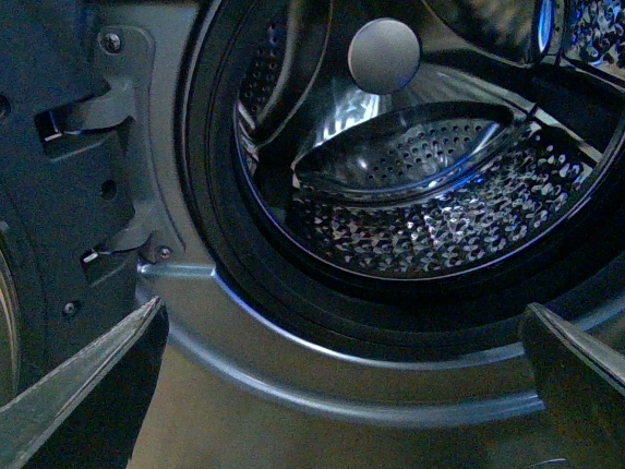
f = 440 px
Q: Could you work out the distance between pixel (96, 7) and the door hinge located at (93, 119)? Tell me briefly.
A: Around 61 mm.
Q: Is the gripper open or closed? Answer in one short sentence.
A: The gripper is open, with its two fingers wide apart.
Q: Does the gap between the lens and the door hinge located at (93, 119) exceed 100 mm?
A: Yes
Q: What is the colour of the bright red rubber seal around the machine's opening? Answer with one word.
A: Black
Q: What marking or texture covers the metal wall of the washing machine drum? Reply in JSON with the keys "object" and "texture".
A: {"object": "drum wall", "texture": "many small holes"}
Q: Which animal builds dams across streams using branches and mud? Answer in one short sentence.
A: Beavers build dams from branches and mud.
